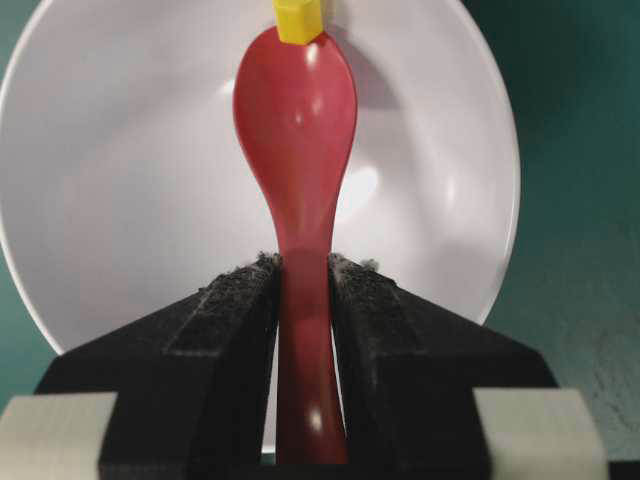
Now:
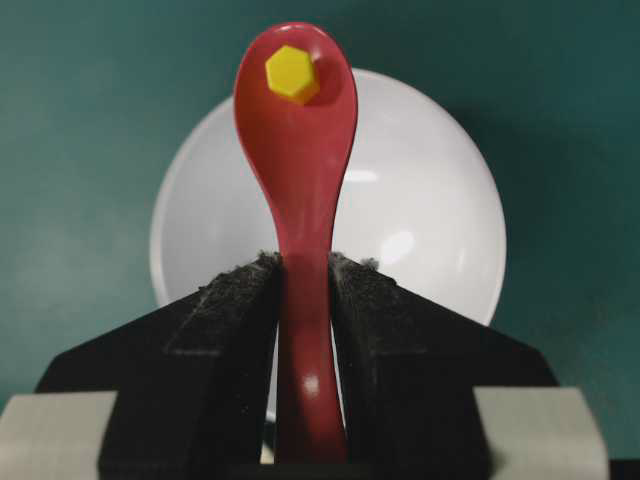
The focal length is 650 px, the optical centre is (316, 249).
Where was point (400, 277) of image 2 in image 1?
[376, 190]
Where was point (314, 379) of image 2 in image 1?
moved
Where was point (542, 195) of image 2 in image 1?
[576, 63]
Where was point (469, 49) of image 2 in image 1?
out of view
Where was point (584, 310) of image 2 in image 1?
[627, 224]
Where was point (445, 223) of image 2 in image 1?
[440, 114]
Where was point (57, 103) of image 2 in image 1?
out of view
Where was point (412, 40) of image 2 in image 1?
out of view
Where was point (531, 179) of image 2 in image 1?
[561, 40]
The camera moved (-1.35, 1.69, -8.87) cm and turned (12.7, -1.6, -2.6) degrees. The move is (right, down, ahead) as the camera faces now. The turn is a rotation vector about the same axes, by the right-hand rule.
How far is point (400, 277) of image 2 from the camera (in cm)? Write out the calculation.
Match in image 1: (376, 190)
Lens distortion: small
With the camera's turn undone = (376, 190) rotated by (-12.7, 1.6, 2.6) degrees = (394, 338)
Parallax in y = 338 - 277 = 61 px
Pixels from centre = 338 - 249 = 89 px
Depth = (focal length · move down - pixels from centre · move ahead) / parallax = (650 · 1.69 - 89 · (-8.87)) / 61 = (1098.5 - (-789.43)) / 61 = 1887.93 / 61 = 30.9 cm
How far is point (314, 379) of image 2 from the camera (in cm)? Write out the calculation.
Match in image 1: it moved, so can't triangulate
Depth ≈ 15.4 cm
